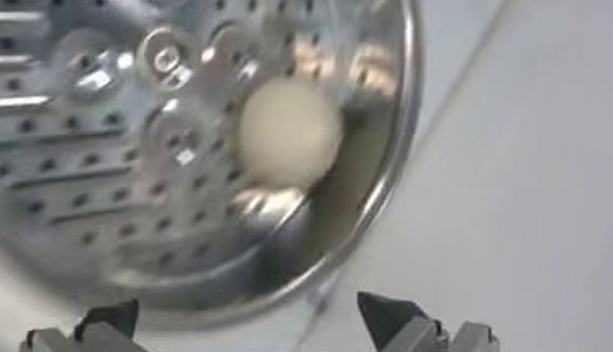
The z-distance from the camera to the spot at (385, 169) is 36cm.
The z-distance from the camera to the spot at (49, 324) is 25cm.
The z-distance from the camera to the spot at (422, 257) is 59cm.
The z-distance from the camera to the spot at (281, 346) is 58cm.
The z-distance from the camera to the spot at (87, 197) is 31cm.
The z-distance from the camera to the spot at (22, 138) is 28cm.
